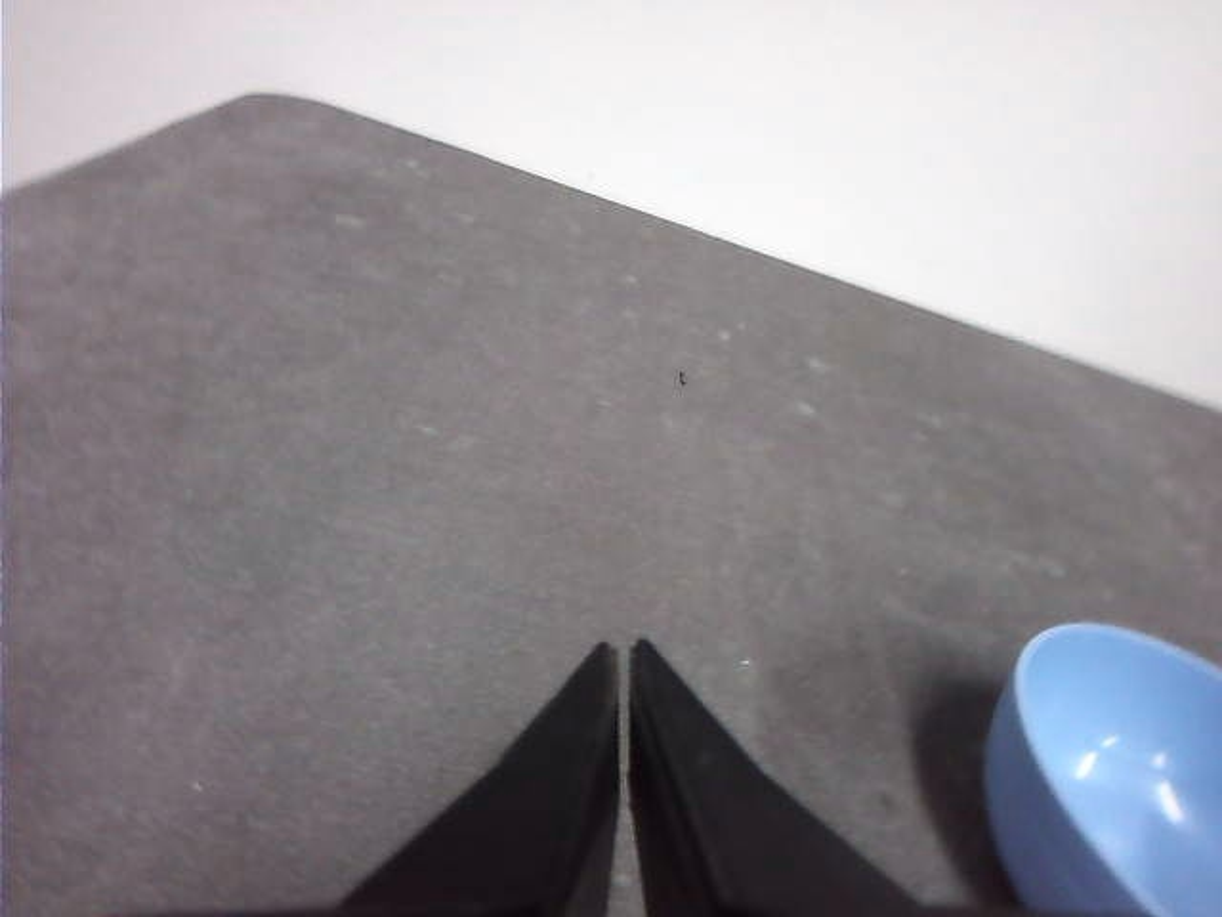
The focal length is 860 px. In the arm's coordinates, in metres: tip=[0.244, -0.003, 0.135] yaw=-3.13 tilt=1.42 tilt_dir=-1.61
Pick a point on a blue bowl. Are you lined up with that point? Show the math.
Blue bowl: pixel (1112, 774)
Spot straight below the gripper: below the image
Error right in the image: about 0.208 m
Error up in the image: about 0.118 m
Image right, in the arm's axes = (cos(yaw), sin(yaw)) = (cos(-3.13), sin(-3.13)) = (-1.000, -0.012)
Image up, in the arm's axes = (-sin(yaw), cos(yaw)) = (0.012, -1.000)
Move = error right * image right + error up * image up = 0.208 * (-1.000, -0.012) + 0.118 * (0.012, -1.000) = (-0.207, -0.120) m
Goal = tip + move = (0.244, -0.003) + (-0.207, -0.120) = (0.037, -0.123) m
Distance to move = sqrt((-0.207)^2 + (-0.120)^2) = 0.239 m
Lined up (within 0.02 m)? 0.239 >= 0.02, so no
